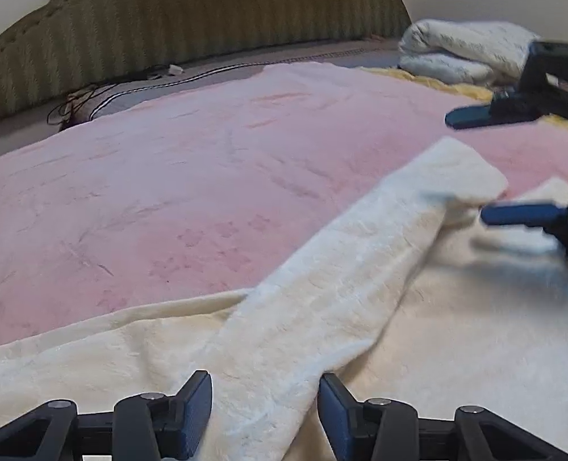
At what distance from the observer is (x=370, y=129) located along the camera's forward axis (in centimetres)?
49.0

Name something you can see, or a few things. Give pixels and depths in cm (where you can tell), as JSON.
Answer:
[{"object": "yellow blanket", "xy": [433, 83]}, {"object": "pink bedspread", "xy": [102, 219], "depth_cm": 33.9}, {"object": "olive padded headboard", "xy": [187, 9], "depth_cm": 138.0}]

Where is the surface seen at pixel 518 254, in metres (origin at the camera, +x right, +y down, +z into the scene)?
(0.158, 0.012, 0.255)

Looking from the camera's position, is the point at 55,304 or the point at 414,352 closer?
the point at 414,352

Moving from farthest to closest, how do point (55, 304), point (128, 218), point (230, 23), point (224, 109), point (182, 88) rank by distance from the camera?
point (230, 23)
point (182, 88)
point (224, 109)
point (128, 218)
point (55, 304)

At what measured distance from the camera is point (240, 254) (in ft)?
0.898

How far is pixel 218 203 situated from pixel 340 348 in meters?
0.201

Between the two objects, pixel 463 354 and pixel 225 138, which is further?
pixel 225 138

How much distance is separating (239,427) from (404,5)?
2.391m

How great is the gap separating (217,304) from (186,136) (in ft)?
1.139

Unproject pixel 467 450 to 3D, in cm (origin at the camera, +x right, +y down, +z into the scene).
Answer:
(3.9, 4.4, 7.3)

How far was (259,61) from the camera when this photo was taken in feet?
5.087

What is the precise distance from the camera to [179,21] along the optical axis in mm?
1378

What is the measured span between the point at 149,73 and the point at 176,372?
139.4 centimetres

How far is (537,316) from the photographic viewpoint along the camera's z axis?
0.203 meters

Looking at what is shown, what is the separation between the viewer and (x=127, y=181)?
0.407 metres

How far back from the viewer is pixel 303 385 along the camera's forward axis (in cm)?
15.2

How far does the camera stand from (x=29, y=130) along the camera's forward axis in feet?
3.947
